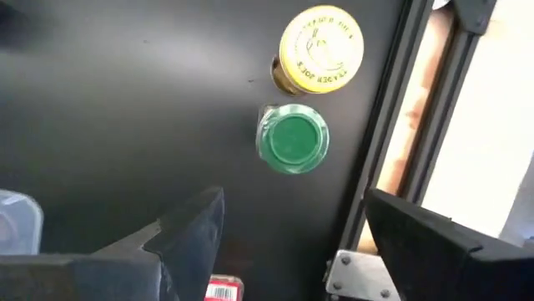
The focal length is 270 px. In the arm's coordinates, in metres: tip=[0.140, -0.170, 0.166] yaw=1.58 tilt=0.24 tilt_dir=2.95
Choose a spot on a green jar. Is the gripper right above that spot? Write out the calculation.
Green jar: pixel (291, 140)
Going straight down, the gripper lands at: (281, 167)
Offset right in the image ~ 0.006 m
Offset up in the image ~ 0.017 m
Image right, in the arm's axes = (cos(yaw), sin(yaw)) = (cos(1.58), sin(1.58)) = (-0.009, 1.000)
Image up, in the arm's axes = (-sin(yaw), cos(yaw)) = (-1.000, -0.009)
Move = offset right * image right + offset up * image up = 0.006 * (-0.009, 1.000) + 0.017 * (-1.000, -0.009) = (-0.017, 0.006) m
Goal = tip + move = (0.140, -0.170) + (-0.017, 0.006) = (0.123, -0.164) m
Length of the move = sqrt((-0.017)**2 + 0.006**2) = 0.018 m
Lined up (within 0.02 m)? 0.018 < 0.02, so yes
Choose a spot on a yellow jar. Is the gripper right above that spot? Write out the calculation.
Yellow jar: pixel (319, 50)
Going straight down, the gripper lands at: (281, 167)
Offset right in the image ~ 0.023 m
Offset up in the image ~ 0.073 m
Image right, in the arm's axes = (cos(yaw), sin(yaw)) = (cos(1.58), sin(1.58)) = (-0.009, 1.000)
Image up, in the arm's axes = (-sin(yaw), cos(yaw)) = (-1.000, -0.009)
Move = offset right * image right + offset up * image up = 0.023 * (-0.009, 1.000) + 0.073 * (-1.000, -0.009) = (-0.073, 0.022) m
Goal = tip + move = (0.140, -0.170) + (-0.073, 0.022) = (0.067, -0.148) m
Length of the move = sqrt((-0.073)**2 + 0.022**2) = 0.076 m
Lined up (within 0.02 m)? 0.076 >= 0.02, so no
